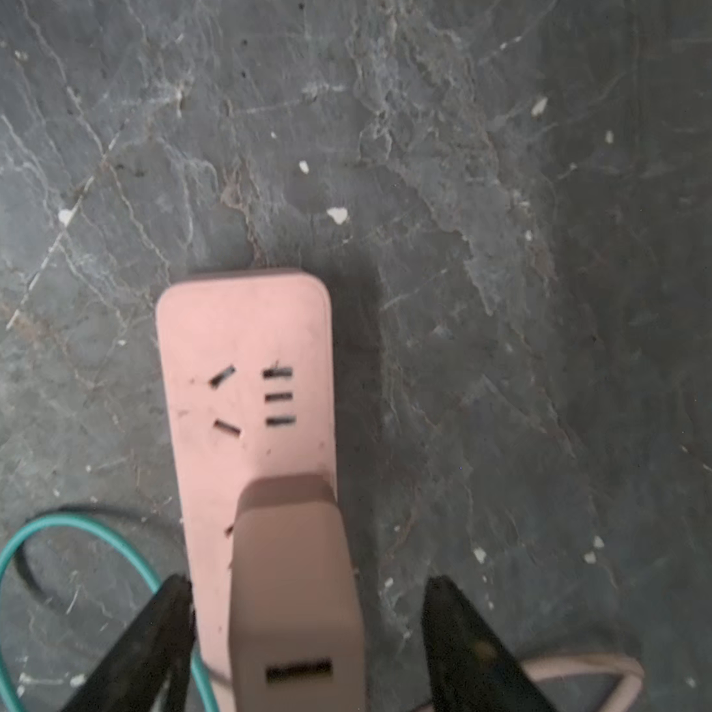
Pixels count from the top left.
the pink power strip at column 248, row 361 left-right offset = 1.8 cm to the left
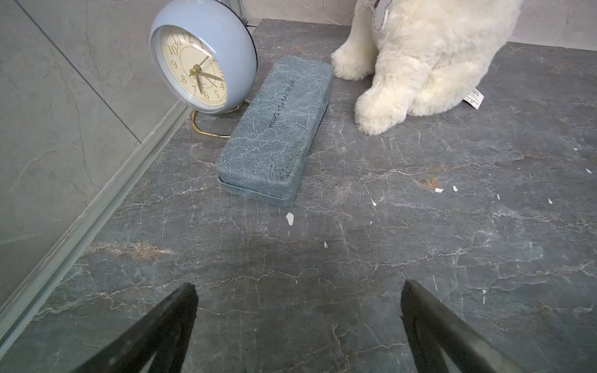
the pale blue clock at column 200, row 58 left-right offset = 8.7 cm to the left
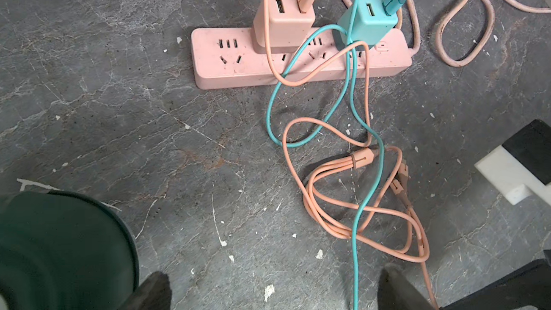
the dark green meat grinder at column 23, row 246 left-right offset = 8.9 cm to the left
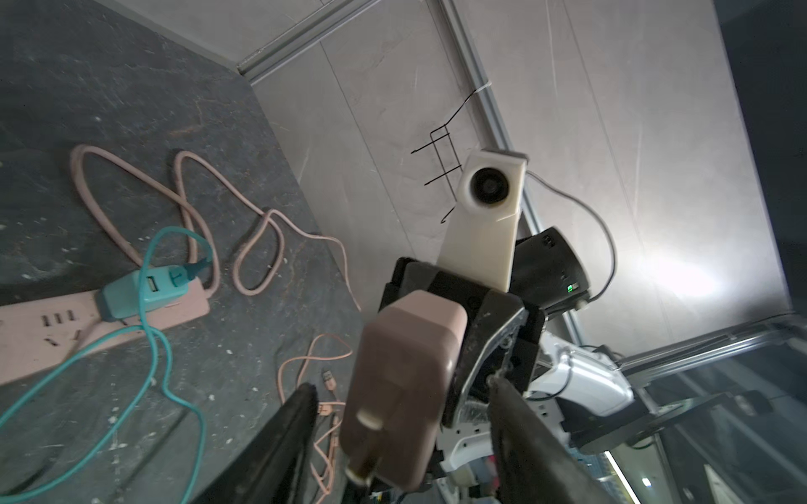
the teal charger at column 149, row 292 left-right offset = 19.6 cm to the left
